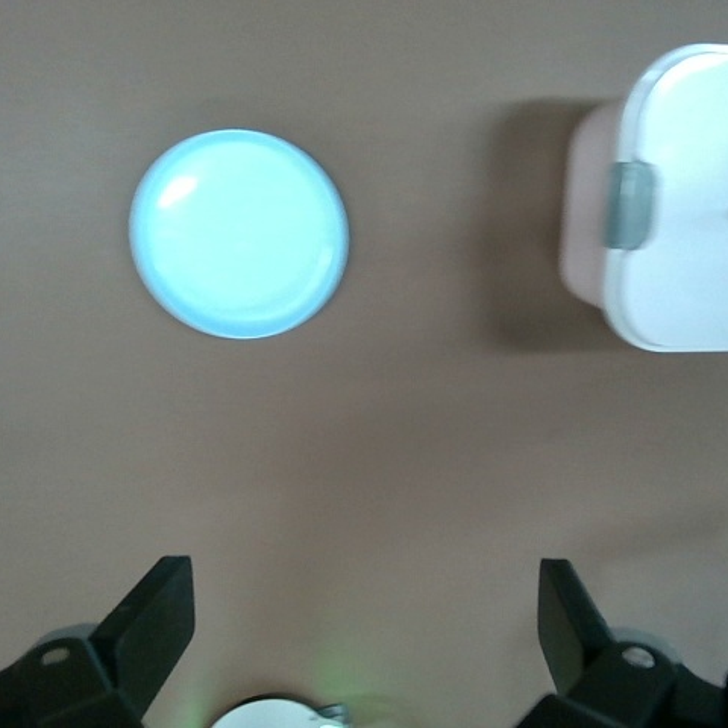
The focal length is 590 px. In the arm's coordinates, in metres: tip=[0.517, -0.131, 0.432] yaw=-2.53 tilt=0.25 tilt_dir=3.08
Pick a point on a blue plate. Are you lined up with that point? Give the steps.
Blue plate: at (240, 235)
Spot straight below the gripper: (302, 328)
Gap right in the picture: about -0.052 m
Gap up in the picture: about 0.091 m
Picture right, in the arm's axes = (cos(yaw), sin(yaw)) = (cos(-2.53), sin(-2.53)) = (-0.819, -0.574)
Picture up, in the arm's axes = (-sin(yaw), cos(yaw)) = (0.574, -0.819)
Move = gap right * picture right + gap up * picture up = -0.052 * (-0.819, -0.574) + 0.091 * (0.574, -0.819) = (0.095, -0.045) m
Target = tip + move = (0.517, -0.131) + (0.095, -0.045) = (0.612, -0.176) m
Distance to move = sqrt(0.095^2 + (-0.045)^2) = 0.105 m
Lined up (within 0.02 m)? 0.105 >= 0.02, so no
